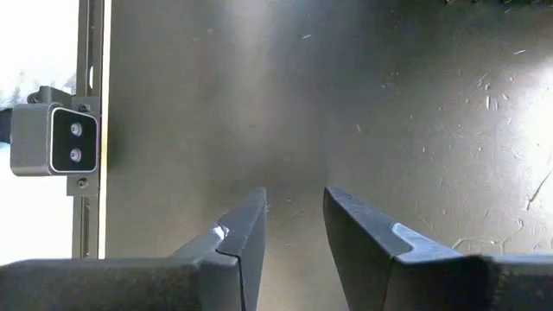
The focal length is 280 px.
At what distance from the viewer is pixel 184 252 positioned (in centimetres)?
6.0

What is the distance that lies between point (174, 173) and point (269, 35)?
138 millimetres

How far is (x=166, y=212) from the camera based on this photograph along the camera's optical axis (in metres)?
0.225

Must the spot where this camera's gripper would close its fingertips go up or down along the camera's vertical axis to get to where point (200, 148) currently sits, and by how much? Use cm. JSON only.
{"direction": "up", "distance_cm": 2.4}

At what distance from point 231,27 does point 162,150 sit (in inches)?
4.62

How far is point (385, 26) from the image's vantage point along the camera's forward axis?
241 mm

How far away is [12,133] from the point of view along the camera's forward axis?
6.82 inches

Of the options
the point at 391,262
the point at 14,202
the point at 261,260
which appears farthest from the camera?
the point at 14,202

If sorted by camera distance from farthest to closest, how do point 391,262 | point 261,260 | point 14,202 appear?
point 14,202 → point 261,260 → point 391,262

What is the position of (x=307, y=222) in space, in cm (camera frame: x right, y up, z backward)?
(2.7, -5.4, -22.9)

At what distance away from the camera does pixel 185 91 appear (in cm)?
23.1

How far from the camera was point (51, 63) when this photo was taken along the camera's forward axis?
0.228 meters

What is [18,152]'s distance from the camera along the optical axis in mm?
173

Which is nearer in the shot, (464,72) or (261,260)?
(261,260)

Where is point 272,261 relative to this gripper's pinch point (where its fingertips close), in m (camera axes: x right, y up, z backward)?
(-0.012, -0.067, -0.118)

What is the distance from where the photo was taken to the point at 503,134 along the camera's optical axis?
9.41 inches

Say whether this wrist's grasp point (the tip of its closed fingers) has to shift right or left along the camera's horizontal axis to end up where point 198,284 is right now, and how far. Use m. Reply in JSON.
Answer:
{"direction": "left", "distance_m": 0.020}

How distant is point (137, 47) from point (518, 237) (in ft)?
1.164

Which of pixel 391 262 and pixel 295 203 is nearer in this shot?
pixel 391 262

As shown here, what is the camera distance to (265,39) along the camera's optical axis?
0.236 m

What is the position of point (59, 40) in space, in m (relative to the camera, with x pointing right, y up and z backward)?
(-0.176, 0.095, -0.229)

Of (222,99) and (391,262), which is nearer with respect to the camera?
(391,262)

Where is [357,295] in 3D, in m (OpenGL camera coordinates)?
(0.023, -0.039, -0.079)

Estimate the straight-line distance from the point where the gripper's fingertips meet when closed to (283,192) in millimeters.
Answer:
121

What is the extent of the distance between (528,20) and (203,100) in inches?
11.46

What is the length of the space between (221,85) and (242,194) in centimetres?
9.1

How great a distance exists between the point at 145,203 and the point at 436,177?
240mm
